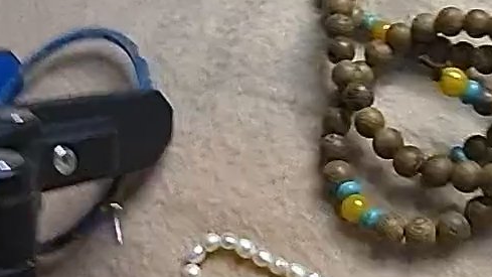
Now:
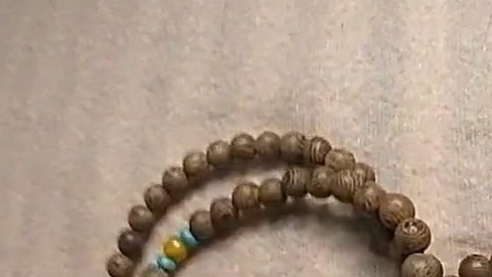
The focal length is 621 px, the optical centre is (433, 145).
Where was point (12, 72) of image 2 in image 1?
out of view
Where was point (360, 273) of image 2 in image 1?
out of view
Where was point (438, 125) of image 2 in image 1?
out of view
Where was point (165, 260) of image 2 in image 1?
out of view
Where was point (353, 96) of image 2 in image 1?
out of view
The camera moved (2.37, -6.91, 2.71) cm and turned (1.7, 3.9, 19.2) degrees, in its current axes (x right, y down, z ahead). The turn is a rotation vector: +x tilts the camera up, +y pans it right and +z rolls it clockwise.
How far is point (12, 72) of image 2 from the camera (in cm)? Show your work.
In image 1: out of view, so can't triangulate
Depth by eye ≈ 17.5 cm
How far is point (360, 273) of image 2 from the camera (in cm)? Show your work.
In image 1: out of view, so can't triangulate
Depth by eye ≈ 12.5 cm
